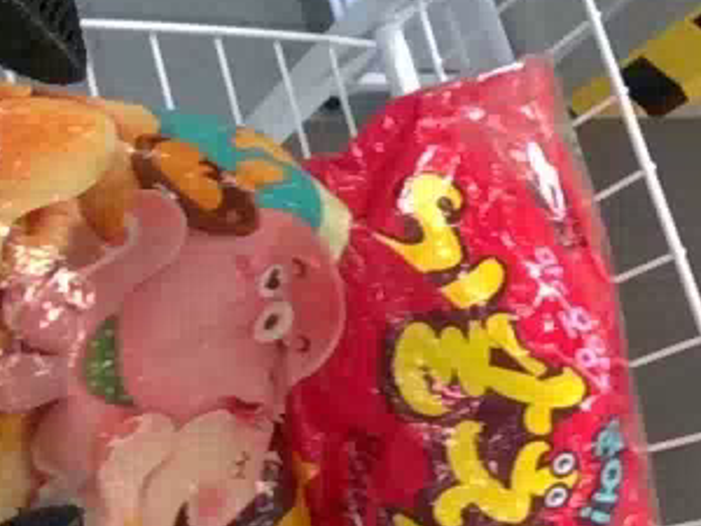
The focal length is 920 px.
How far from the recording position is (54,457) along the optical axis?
192 millimetres

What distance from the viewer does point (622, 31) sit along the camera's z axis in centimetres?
152.4

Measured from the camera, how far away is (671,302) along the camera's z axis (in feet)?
2.313

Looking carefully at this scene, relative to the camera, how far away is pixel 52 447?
19.2cm

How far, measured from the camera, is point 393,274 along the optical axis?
21.8 centimetres

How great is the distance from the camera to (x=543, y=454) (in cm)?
20.8

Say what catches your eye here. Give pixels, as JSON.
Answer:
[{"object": "snack bag", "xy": [452, 358]}]

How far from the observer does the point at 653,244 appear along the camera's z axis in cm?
72.7
